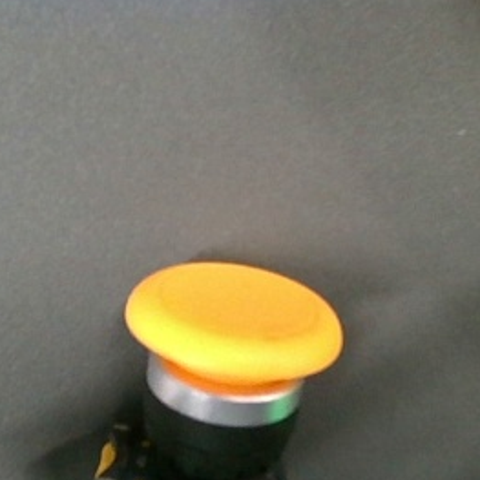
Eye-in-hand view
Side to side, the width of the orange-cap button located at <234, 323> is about 3.8cm.
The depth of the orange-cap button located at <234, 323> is 12.3cm.
